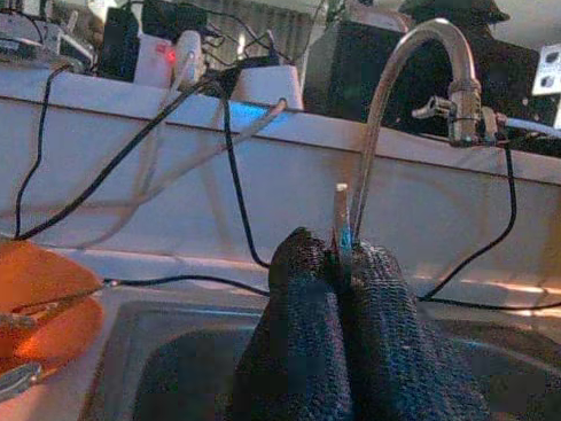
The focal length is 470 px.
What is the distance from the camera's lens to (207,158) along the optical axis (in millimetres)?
555

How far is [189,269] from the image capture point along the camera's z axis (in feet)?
1.881

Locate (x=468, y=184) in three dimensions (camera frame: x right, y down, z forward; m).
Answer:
(0.260, -0.036, 0.628)

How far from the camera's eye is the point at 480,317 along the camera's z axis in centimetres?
62.5

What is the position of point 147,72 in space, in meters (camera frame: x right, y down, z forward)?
(-0.162, -0.167, 0.567)

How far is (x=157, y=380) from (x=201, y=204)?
22.4 cm

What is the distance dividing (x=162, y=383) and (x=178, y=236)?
0.196 meters

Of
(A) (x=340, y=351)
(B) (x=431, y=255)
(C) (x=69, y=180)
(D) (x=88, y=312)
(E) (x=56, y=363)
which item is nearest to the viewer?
(A) (x=340, y=351)

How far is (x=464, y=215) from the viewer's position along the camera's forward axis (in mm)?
636

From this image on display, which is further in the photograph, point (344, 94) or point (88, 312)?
point (344, 94)

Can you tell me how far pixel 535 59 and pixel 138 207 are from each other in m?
0.604

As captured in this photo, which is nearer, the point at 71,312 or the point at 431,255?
the point at 71,312

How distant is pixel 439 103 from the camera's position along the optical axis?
365mm

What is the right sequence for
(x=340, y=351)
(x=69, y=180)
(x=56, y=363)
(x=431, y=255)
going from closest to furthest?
(x=340, y=351) → (x=56, y=363) → (x=69, y=180) → (x=431, y=255)

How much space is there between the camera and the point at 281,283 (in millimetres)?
78

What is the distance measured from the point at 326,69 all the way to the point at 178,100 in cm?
26.8

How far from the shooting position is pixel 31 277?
0.432 metres

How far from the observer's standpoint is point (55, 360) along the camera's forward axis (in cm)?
36.1

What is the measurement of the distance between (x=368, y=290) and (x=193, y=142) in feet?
1.626

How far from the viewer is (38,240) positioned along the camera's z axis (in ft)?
1.759

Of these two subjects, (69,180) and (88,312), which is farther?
(69,180)

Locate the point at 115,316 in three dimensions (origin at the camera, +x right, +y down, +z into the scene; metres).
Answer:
(-0.170, 0.109, 0.471)

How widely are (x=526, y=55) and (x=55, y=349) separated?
0.710m
